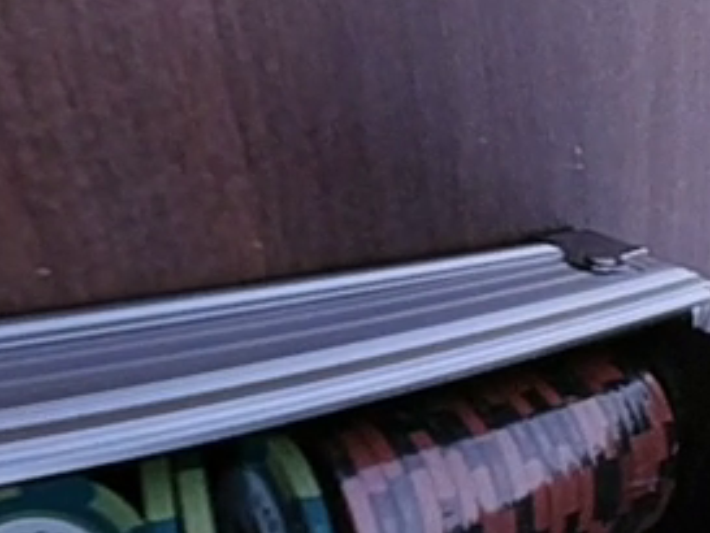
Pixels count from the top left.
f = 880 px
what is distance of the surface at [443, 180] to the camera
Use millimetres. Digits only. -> 149
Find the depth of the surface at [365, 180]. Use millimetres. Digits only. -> 139
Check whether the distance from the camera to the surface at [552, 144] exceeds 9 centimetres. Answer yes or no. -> yes
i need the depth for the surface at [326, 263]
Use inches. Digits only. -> 5.5
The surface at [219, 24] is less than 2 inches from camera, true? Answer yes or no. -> no
